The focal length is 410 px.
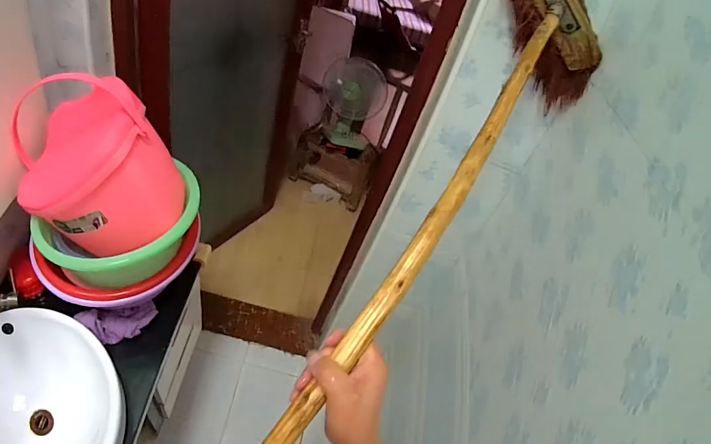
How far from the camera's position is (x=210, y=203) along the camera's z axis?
1.52m

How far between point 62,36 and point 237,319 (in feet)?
4.34

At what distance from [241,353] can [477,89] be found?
1400 millimetres

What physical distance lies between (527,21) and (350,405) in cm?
68.0

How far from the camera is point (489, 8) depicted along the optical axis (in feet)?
2.24

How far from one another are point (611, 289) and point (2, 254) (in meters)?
1.21

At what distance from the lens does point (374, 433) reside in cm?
36.7

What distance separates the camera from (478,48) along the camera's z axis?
74.5 cm

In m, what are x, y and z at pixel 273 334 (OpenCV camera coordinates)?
(-0.369, 0.510, 1.795)

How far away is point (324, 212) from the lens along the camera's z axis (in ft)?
6.87

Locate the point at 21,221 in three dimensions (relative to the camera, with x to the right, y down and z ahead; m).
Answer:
(-0.737, -0.032, 0.701)

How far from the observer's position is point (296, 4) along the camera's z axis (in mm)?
1290

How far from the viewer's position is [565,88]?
2.361 ft

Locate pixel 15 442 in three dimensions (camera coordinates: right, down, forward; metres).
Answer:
(-0.710, 0.451, 0.552)

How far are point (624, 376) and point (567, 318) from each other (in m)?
0.18

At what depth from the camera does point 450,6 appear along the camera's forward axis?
2.636 feet

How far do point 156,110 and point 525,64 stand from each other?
0.99 m

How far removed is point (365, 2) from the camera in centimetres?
379.2
